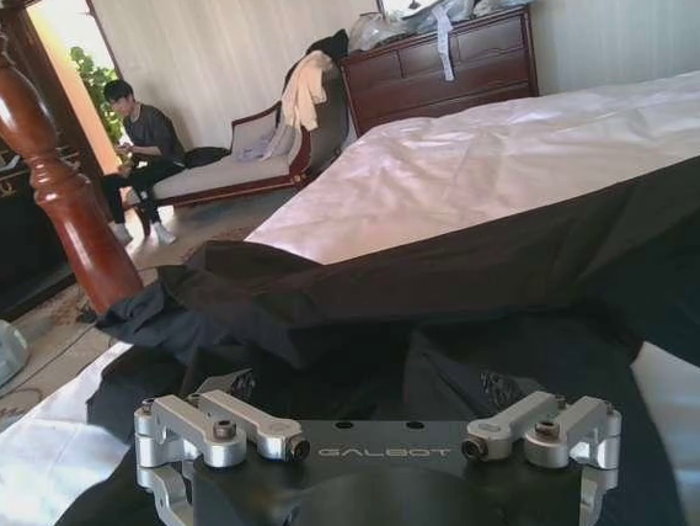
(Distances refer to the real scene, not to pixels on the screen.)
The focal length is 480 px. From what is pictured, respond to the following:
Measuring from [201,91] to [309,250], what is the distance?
12.415 feet

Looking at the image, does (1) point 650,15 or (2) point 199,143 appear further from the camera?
(2) point 199,143

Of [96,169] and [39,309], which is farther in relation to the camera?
[96,169]

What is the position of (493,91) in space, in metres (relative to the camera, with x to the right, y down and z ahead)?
(0.862, -1.024, 2.891)

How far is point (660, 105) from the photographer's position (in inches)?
43.16

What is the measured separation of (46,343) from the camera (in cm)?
241.4

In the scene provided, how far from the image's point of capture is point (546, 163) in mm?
907

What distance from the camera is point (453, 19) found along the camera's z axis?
9.211 feet

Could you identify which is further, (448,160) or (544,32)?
(544,32)

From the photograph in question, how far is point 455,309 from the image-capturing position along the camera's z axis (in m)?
0.319

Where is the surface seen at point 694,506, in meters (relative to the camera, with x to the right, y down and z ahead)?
(0.207, 0.147, 0.287)

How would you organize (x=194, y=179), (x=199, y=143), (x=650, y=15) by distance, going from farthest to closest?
(x=199, y=143)
(x=194, y=179)
(x=650, y=15)

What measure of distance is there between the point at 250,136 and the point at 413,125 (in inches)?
101.83

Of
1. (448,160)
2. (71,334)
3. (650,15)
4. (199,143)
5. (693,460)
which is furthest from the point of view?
(199,143)

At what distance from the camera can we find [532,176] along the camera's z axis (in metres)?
0.848

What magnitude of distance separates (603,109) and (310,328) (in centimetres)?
119.1

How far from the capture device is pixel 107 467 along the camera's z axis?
0.433 metres

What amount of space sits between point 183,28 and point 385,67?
1901 millimetres

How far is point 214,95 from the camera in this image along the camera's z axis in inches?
159.54

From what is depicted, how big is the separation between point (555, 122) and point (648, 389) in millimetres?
929

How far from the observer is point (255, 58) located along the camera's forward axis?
12.430ft

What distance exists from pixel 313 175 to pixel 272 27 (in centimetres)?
119.2

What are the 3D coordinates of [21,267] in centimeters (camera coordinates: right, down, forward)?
(-212.5, 3.2, 306.8)
